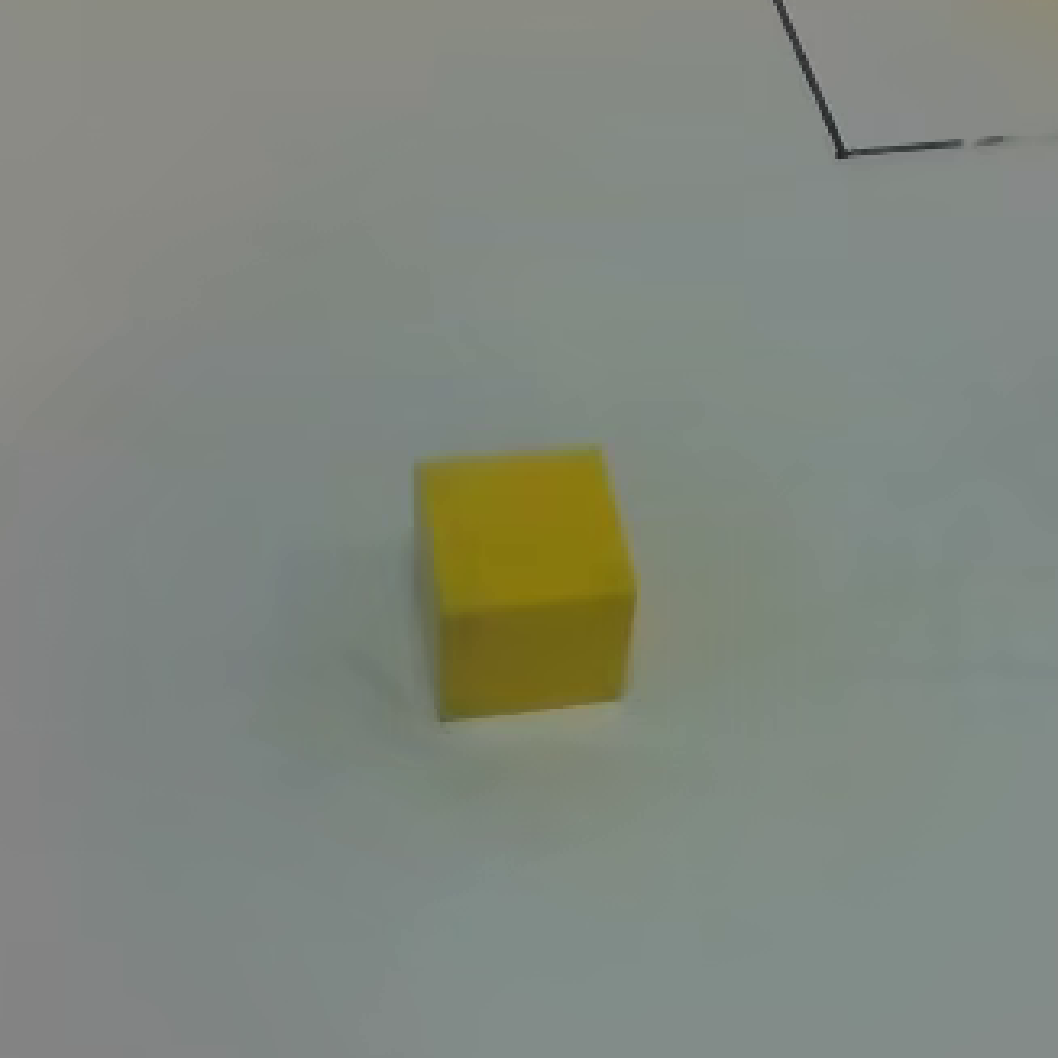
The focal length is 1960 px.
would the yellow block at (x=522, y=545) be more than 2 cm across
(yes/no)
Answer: yes
